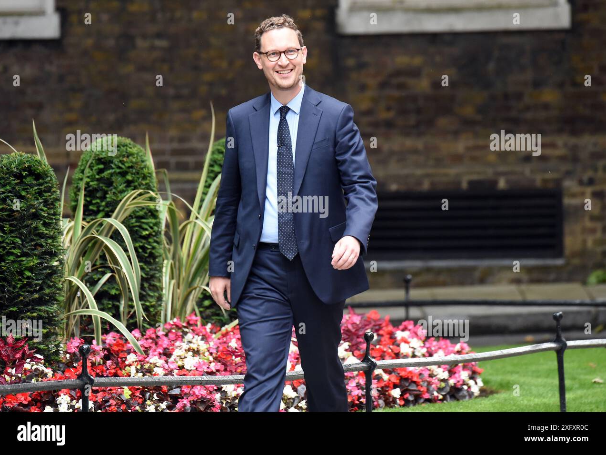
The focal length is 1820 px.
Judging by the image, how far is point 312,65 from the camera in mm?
22188

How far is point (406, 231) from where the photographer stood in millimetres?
22594

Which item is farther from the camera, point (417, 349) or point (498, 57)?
point (498, 57)

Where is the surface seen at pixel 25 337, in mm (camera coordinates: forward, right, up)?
(10437, -1594, -632)

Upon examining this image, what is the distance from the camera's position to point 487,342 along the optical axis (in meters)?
17.6

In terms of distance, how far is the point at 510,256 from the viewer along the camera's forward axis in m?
22.5

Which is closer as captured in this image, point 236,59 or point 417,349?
point 417,349

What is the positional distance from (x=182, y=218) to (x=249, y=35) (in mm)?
2429

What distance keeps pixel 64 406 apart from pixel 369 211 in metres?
2.93

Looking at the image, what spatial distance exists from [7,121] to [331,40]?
4.10 m

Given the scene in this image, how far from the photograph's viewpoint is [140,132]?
22.4 meters

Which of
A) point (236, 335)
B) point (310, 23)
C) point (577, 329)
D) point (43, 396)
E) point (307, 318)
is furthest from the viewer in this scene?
point (310, 23)

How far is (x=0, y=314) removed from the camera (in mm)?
10312

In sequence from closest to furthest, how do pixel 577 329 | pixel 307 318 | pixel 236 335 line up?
pixel 307 318, pixel 236 335, pixel 577 329

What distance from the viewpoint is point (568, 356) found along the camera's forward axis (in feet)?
49.4

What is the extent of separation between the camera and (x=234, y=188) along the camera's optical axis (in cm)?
848

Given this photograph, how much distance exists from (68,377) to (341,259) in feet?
10.4

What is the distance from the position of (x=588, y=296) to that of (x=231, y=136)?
12.8 m

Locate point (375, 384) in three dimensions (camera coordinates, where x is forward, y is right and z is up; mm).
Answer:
(11609, 465, -1004)

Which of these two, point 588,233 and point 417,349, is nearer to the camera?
point 417,349

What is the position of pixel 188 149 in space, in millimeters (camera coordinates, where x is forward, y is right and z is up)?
(22453, -1418, 959)

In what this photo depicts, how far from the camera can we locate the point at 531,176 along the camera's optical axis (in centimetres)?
2236
